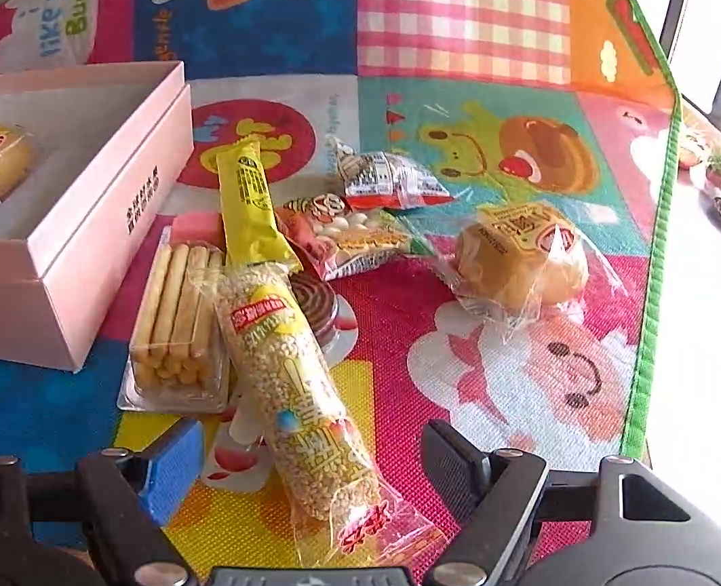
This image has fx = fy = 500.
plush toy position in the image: Not found.
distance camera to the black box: Not in the image.
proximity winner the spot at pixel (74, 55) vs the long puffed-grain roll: The long puffed-grain roll.
